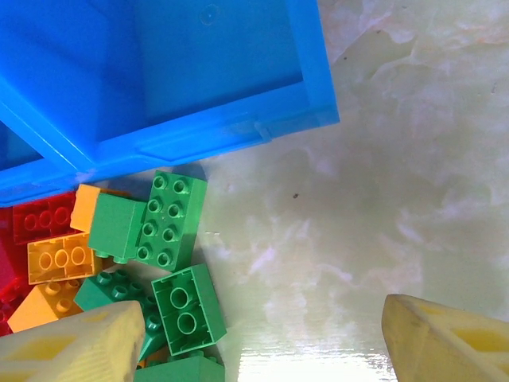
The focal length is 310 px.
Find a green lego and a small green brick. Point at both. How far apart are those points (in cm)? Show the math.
Green lego: at (186, 298), depth: about 20.1 cm
Small green brick: at (196, 368), depth: about 17.9 cm
Difference in the image plane: about 3.5 cm
Depth difference = 20.1 - 17.9 = 2.2 cm
Total distance = sqrt(difference in the image plane^2 + depth difference^2) = sqrt(3.5^2 + 2.2^2) = 4.1 cm
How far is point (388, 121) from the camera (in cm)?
18.8
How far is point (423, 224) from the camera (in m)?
0.177
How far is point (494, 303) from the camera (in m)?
0.163
